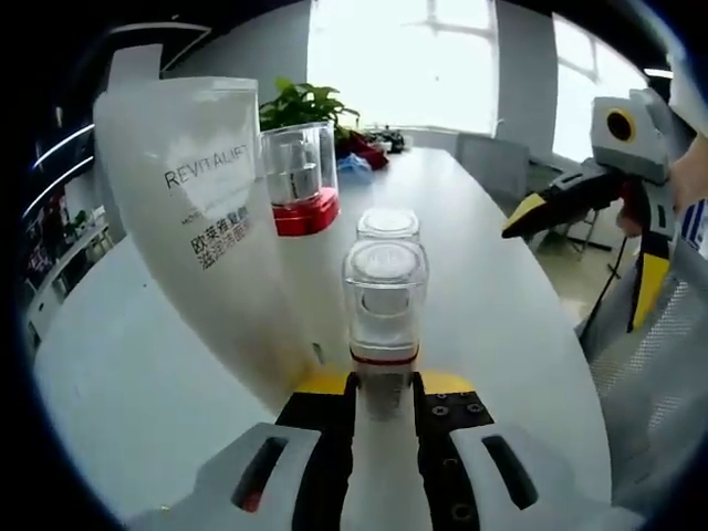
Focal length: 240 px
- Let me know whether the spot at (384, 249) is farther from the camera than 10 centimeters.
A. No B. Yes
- A
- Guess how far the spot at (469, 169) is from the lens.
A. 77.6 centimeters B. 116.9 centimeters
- B
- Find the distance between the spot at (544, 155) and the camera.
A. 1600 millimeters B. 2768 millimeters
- A
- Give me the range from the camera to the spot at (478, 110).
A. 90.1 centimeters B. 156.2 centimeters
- B
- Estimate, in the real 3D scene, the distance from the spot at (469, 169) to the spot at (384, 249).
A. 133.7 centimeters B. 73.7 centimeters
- A
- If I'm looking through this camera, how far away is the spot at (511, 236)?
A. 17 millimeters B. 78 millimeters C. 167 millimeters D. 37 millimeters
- C
